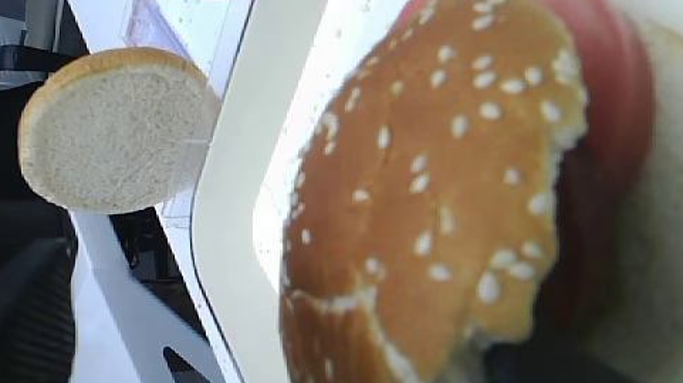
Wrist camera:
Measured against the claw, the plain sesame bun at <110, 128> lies left.
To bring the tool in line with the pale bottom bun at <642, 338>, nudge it right.
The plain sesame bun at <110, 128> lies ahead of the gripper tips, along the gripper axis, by 6 inches.
